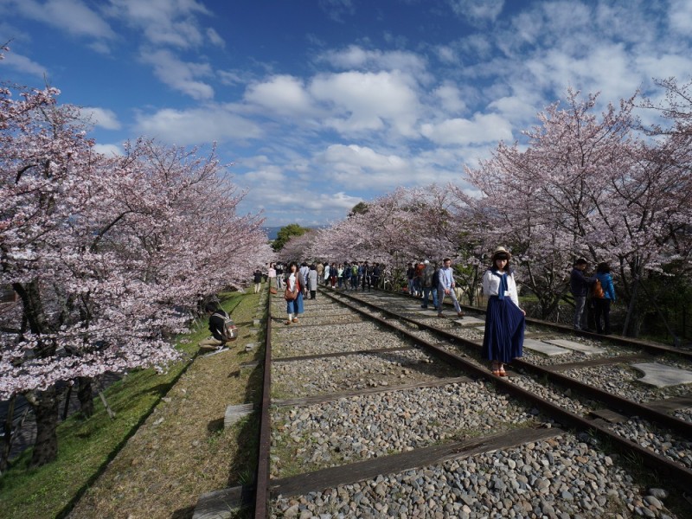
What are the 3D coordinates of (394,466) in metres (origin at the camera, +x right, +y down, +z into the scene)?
(0.41, 1.76, 2.96)

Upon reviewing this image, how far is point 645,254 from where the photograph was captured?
28.3 ft

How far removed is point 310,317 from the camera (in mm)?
11148

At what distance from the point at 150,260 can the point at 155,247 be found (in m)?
0.48

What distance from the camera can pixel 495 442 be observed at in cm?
323

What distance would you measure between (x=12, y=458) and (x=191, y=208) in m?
8.74

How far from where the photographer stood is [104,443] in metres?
5.73

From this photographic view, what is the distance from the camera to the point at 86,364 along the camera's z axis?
6363 mm

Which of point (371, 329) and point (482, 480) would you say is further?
point (371, 329)

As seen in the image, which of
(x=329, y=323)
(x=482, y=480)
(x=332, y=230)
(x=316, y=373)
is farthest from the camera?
(x=332, y=230)

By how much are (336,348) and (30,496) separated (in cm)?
498

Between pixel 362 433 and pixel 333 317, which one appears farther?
pixel 333 317

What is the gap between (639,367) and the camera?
5.15 m

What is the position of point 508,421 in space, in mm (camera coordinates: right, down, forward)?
(1747, 1747, 3744)

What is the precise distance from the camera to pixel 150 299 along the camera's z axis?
7.64 m

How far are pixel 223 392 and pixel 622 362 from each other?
6.25 metres

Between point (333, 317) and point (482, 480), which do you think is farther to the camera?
point (333, 317)

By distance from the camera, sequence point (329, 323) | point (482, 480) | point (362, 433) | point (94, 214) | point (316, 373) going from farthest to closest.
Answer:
point (329, 323) → point (94, 214) → point (316, 373) → point (362, 433) → point (482, 480)

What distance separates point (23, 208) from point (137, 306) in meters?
3.01

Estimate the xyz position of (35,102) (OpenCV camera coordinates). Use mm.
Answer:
(-4808, -2434, 5391)

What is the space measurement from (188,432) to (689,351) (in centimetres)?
770

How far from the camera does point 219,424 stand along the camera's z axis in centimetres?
427

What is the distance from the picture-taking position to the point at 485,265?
14.4 m
